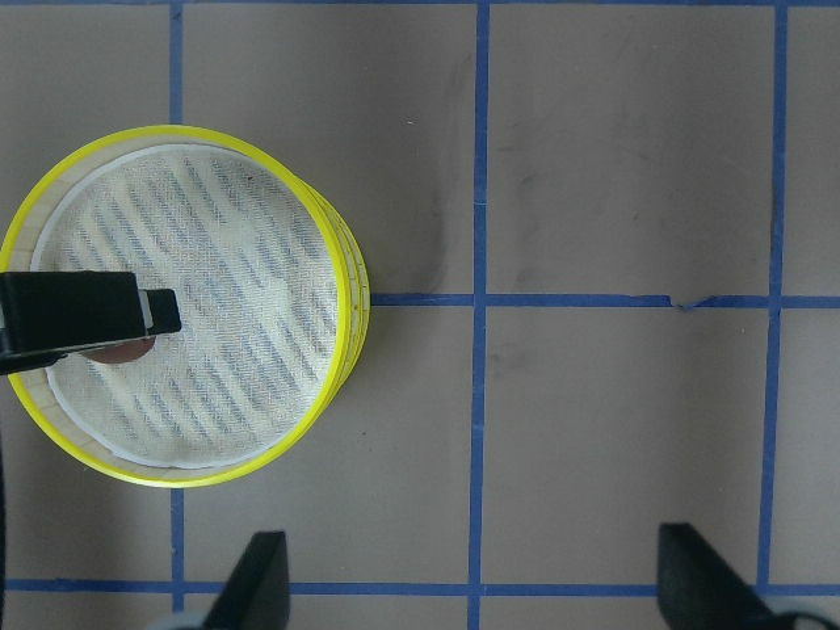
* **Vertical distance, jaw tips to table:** 331 mm.
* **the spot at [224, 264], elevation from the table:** 84 mm.
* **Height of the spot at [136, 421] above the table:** 88 mm.
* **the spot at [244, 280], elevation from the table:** 85 mm.
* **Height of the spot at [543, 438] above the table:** 0 mm.
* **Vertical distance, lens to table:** 487 mm.
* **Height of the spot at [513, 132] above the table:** 0 mm.
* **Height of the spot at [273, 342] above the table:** 86 mm.
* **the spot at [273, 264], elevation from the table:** 86 mm.
